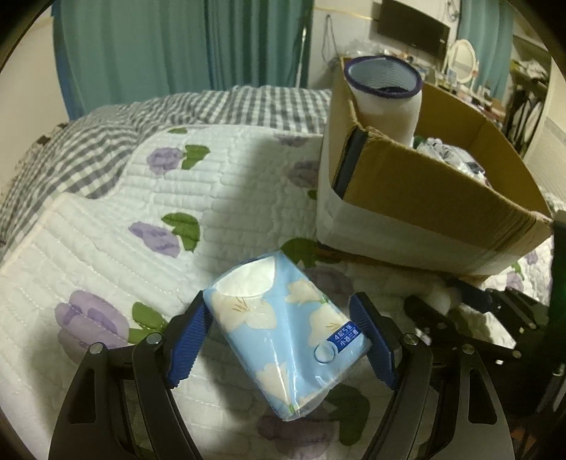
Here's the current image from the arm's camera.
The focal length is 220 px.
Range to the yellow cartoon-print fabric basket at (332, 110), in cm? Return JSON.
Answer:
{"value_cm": null}
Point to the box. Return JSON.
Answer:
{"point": [424, 212]}
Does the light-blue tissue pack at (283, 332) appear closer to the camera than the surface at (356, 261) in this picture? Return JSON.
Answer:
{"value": true}
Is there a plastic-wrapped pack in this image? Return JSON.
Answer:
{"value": true}
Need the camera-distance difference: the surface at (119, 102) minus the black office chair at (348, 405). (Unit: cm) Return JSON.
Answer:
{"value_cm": null}
